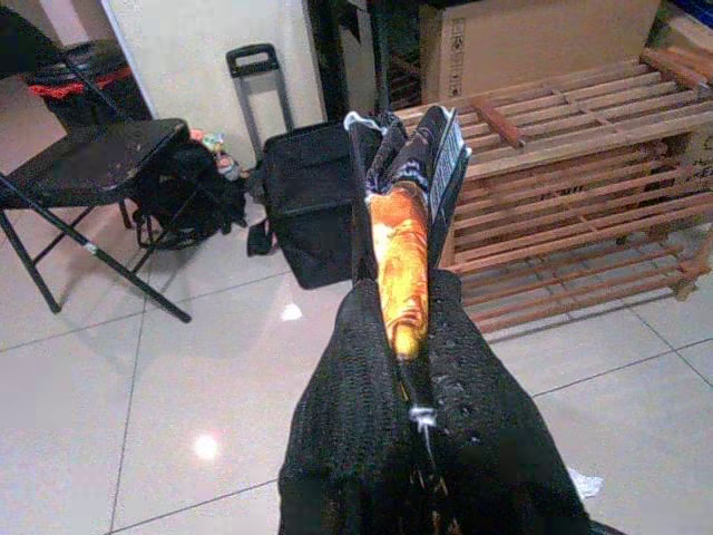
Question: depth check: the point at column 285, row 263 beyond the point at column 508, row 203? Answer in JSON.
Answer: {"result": true}

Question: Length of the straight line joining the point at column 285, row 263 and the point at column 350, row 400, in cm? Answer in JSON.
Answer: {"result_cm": 119.9}

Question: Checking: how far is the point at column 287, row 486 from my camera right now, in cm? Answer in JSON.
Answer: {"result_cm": 6.0}

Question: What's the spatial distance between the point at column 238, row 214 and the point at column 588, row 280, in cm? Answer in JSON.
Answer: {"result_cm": 100.1}

